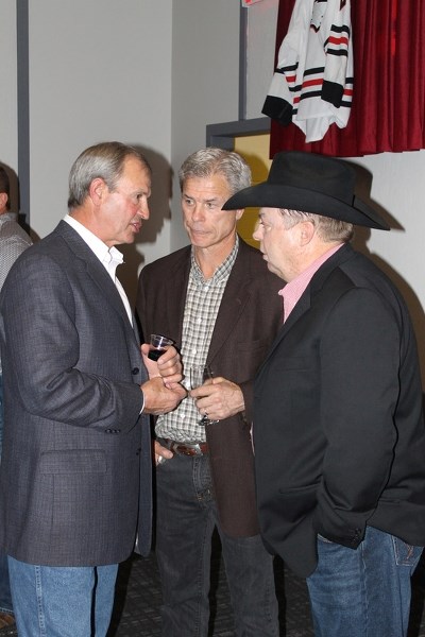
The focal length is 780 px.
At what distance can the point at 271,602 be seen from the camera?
2324 millimetres

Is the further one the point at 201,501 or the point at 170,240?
the point at 170,240

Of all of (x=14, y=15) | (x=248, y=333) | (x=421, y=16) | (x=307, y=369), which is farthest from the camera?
(x=14, y=15)

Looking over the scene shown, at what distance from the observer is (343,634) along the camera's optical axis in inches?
70.0

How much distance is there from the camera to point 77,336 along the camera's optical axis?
6.00ft

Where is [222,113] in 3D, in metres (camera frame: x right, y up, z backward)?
(0.06, 1.30, -4.94)

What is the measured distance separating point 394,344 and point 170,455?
3.15 feet

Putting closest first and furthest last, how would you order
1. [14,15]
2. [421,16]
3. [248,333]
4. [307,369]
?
[307,369]
[248,333]
[421,16]
[14,15]

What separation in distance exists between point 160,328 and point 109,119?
3089mm

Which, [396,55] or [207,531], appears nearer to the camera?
[207,531]

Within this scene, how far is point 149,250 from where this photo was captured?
545cm

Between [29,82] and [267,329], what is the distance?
3159 millimetres

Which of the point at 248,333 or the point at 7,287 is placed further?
the point at 248,333

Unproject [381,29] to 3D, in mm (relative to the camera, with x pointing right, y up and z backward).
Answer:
(760, 1299, -3506)

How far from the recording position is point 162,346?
2102 millimetres

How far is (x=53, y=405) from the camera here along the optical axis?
178 cm

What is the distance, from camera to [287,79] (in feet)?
12.7

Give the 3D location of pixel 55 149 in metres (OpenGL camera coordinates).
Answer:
(-1.00, 1.08, -4.97)

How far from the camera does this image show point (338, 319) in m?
1.63

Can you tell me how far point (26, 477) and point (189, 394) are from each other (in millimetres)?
524

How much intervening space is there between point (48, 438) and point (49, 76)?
3.61 meters

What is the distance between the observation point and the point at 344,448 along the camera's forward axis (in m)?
1.62

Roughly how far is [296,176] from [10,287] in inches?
28.6
